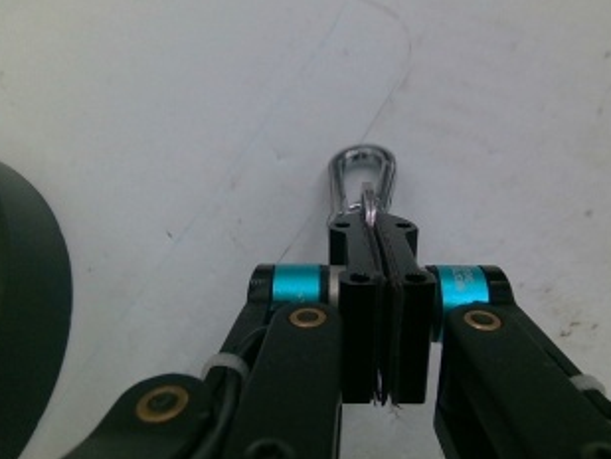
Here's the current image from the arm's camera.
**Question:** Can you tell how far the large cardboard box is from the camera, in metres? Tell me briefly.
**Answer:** The camera can't see the large cardboard box from here.

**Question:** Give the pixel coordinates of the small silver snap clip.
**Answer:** (x=362, y=179)

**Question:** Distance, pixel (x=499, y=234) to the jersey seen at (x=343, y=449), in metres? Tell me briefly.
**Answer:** The camera can't see the jersey from here.

